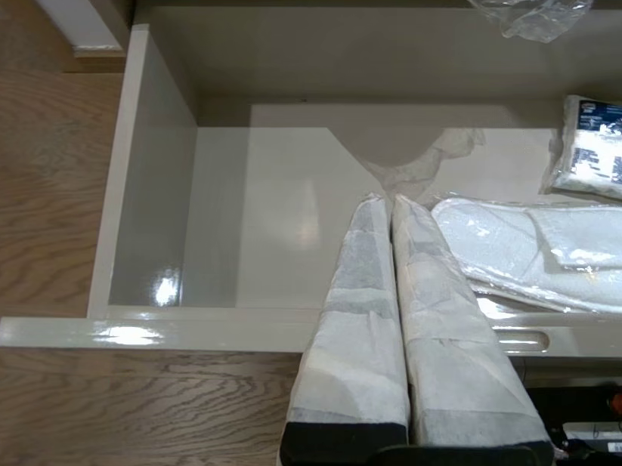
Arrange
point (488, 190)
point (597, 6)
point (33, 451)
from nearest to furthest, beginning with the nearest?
point (597, 6) < point (488, 190) < point (33, 451)

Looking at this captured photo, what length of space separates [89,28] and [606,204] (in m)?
1.03

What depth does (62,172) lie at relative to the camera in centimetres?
109.8

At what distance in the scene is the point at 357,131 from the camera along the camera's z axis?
57.4cm

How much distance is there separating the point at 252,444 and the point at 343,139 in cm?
58.8

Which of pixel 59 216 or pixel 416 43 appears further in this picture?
pixel 59 216

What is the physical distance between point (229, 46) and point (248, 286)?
0.24m

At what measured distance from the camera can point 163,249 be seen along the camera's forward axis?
0.49 metres

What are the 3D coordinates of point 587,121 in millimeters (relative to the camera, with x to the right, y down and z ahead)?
(297, -120, 505)

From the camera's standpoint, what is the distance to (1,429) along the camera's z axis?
3.153ft

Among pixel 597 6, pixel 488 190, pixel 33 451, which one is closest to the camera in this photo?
pixel 597 6

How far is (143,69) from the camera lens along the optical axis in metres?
0.44

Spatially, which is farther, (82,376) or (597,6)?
(82,376)

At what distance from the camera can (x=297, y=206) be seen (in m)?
0.55

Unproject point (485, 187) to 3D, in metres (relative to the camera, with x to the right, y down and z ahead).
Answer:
(0.196, -0.051, 0.538)

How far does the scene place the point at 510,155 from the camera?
0.55m

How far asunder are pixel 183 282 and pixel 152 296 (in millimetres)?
69

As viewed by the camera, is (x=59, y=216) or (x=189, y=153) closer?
(x=189, y=153)

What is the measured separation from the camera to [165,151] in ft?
1.61

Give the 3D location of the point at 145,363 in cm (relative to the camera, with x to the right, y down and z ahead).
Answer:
(-31.2, 24.9, 94.5)

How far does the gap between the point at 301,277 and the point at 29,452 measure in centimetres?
75.1

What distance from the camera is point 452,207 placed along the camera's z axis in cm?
50.2

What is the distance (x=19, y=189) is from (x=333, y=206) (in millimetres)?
860
